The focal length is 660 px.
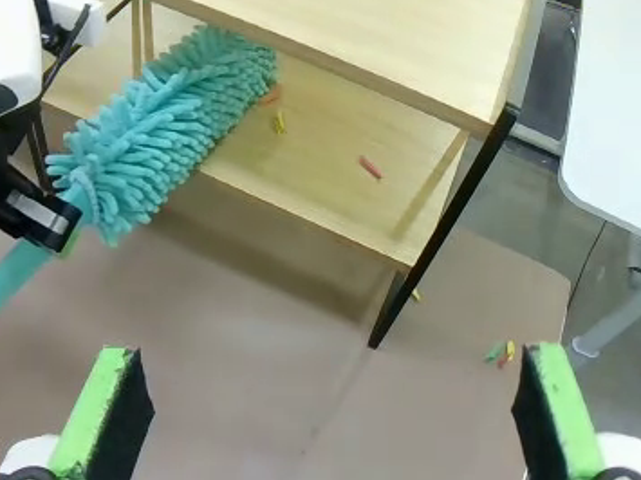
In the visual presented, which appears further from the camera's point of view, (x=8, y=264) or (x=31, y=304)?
(x=31, y=304)

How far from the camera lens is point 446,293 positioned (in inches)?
27.84

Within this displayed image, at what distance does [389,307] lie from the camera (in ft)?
1.959

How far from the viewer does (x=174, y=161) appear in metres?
0.507

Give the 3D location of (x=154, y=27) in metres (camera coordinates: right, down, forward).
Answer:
(-0.186, -0.235, 0.688)

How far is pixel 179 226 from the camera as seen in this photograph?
2.318 ft

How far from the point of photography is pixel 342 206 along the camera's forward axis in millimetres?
576

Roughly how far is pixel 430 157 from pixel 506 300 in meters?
0.197

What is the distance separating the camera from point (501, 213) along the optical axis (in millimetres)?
1754

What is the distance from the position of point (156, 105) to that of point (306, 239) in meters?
0.268

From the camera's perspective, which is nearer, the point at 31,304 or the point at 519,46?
the point at 519,46

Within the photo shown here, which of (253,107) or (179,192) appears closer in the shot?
(253,107)

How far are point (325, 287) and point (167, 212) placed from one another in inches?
7.72

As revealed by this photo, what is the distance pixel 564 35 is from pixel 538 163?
57.8 centimetres

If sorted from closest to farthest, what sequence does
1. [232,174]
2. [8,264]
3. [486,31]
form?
[8,264] → [486,31] → [232,174]

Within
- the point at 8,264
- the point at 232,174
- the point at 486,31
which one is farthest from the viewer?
the point at 232,174

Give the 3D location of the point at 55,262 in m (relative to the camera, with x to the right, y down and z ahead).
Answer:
(-0.280, 0.027, 0.656)

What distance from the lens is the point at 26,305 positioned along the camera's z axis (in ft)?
2.039

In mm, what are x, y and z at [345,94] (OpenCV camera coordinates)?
(27, -151, 671)

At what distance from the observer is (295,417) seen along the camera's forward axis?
1.963ft

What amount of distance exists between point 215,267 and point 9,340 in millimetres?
227

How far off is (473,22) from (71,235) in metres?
0.317

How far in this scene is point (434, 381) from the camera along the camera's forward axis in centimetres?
63.8
